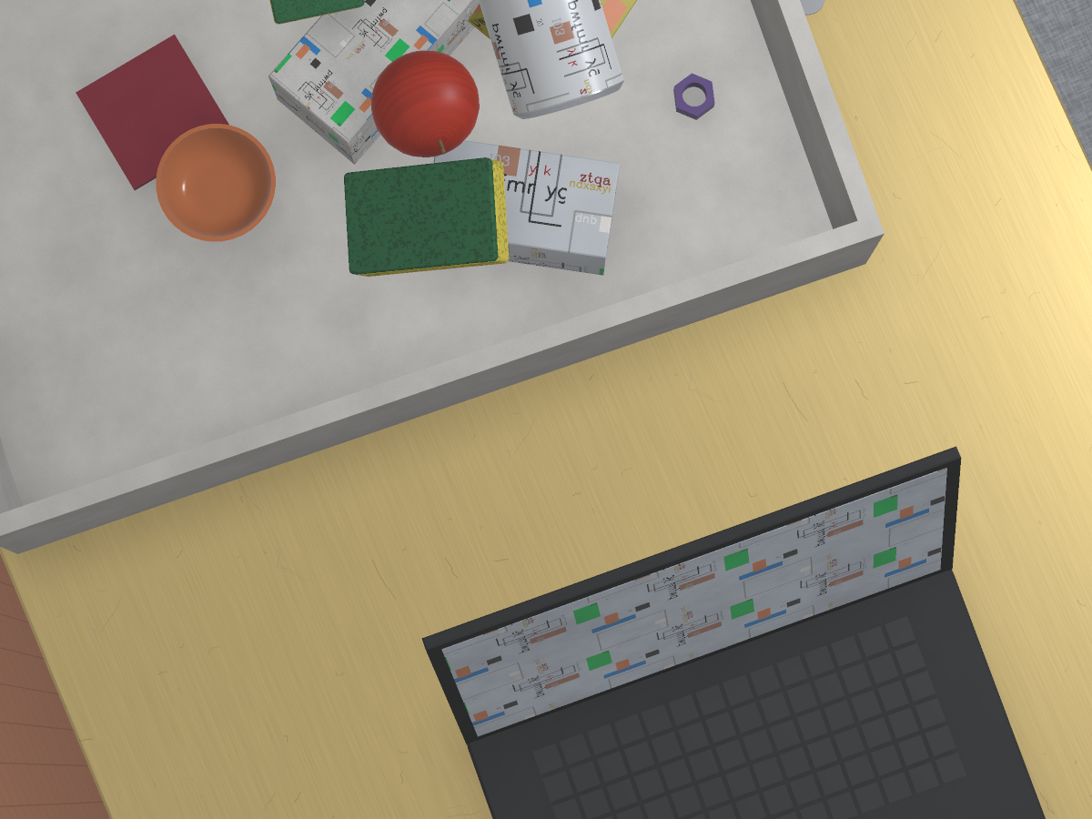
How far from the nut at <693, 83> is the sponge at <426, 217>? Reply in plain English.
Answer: Roughly 0.7 ft.
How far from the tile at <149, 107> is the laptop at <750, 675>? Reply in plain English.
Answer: Roughly 1.8 ft.
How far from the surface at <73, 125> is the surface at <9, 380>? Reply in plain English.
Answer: Roughly 0.6 ft.
